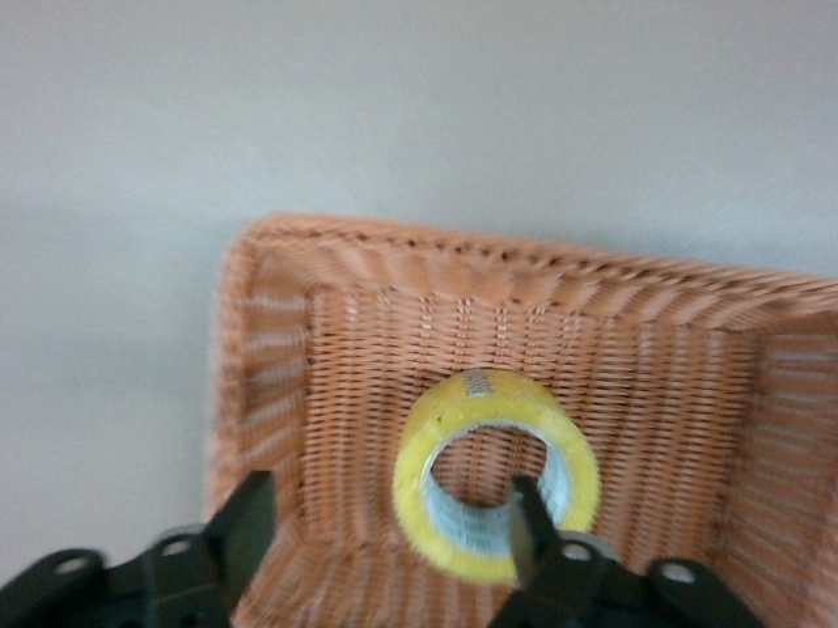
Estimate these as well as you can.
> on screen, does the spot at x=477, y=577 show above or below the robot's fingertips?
below
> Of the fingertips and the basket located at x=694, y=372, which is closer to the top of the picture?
the basket located at x=694, y=372
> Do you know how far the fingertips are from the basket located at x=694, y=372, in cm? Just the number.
23.3
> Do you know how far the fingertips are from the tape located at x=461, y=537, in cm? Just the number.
14.4
